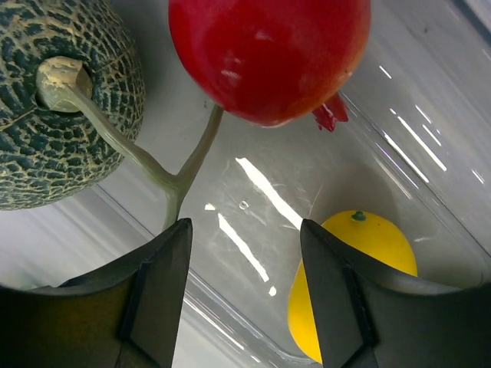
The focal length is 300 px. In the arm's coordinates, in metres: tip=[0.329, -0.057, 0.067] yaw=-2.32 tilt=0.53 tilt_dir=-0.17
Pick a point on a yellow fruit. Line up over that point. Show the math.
Yellow fruit: pixel (367, 231)
Going straight down, the gripper lands at: (271, 183)
Offset right in the image ≈ 0.059 m
Offset up in the image ≈ -0.004 m
Image right, in the arm's axes = (cos(yaw), sin(yaw)) = (cos(-2.32), sin(-2.32)) = (-0.681, -0.732)
Image up, in the arm's axes = (-sin(yaw), cos(yaw)) = (0.732, -0.681)
Move = offset right × image right + offset up × image up = 0.059 × (-0.681, -0.732) + (-0.004) × (0.732, -0.681) = (-0.043, -0.040) m
New position = tip + move = (0.329, -0.057) + (-0.043, -0.040) = (0.286, -0.097) m
Distance to move = √((-0.043)² + (-0.040)²) = 0.059 m
Lined up already (within 0.02 m)? 0.059 ≥ 0.02, so no
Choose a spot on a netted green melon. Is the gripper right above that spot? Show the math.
Netted green melon: pixel (55, 156)
Going straight down, the gripper lands at: (271, 183)
Offset right in the image ≈ -0.074 m
Offset up in the image ≈ 0.039 m
Image right, in the arm's axes = (cos(yaw), sin(yaw)) = (cos(-2.32), sin(-2.32)) = (-0.681, -0.732)
Image up, in the arm's axes = (-sin(yaw), cos(yaw)) = (0.732, -0.681)
Move = offset right × image right + offset up × image up = -0.074 × (-0.681, -0.732) + 0.039 × (0.732, -0.681) = (0.079, 0.028) m
New position = tip + move = (0.329, -0.057) + (0.079, 0.028) = (0.408, -0.029) m
Distance to move = √(0.079² + 0.028²) = 0.084 m
Lined up (within 0.02 m)? 0.084 ≥ 0.02, so no
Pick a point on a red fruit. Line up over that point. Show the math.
Red fruit: pixel (270, 59)
Going straight down, the gripper lands at: (271, 183)
Offset right in the image ≈ 0.016 m
Offset up in the image ≈ 0.077 m
Image right, in the arm's axes = (cos(yaw), sin(yaw)) = (cos(-2.32), sin(-2.32)) = (-0.681, -0.732)
Image up, in the arm's axes = (-sin(yaw), cos(yaw)) = (0.732, -0.681)
Move = offset right × image right + offset up × image up = 0.016 × (-0.681, -0.732) + 0.077 × (0.732, -0.681) = (0.045, -0.064) m
New position = tip + move = (0.329, -0.057) + (0.045, -0.064) = (0.374, -0.121) m
Distance to move = √(0.045² + (-0.064)²) = 0.078 m
Lined up already (within 0.02 m)? 0.078 ≥ 0.02, so no
